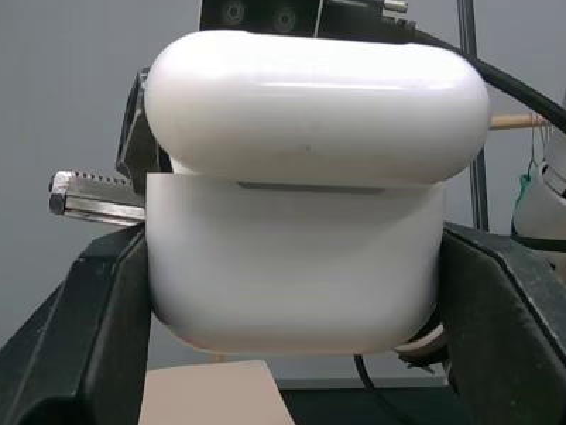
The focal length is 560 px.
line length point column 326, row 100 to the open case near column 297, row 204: 2 centimeters
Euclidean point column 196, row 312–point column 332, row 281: 2 centimeters
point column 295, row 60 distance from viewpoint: 8 centimeters
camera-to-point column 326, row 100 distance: 7 centimeters
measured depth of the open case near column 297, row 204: 9 centimeters
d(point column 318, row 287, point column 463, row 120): 3 centimeters
